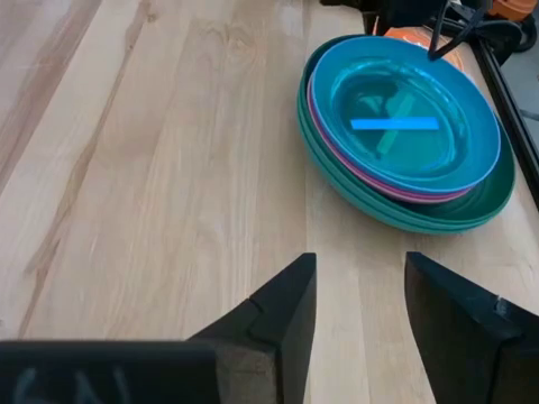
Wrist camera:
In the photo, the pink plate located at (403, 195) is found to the right of the gripper.
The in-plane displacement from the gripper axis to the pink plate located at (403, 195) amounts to 5.7 centimeters right and 4.7 centimeters down.
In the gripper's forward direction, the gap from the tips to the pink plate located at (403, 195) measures 20.0 centimeters.
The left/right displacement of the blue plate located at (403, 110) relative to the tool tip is 7.1 centimeters right.
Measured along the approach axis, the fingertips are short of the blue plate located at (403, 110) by 29.4 centimeters.
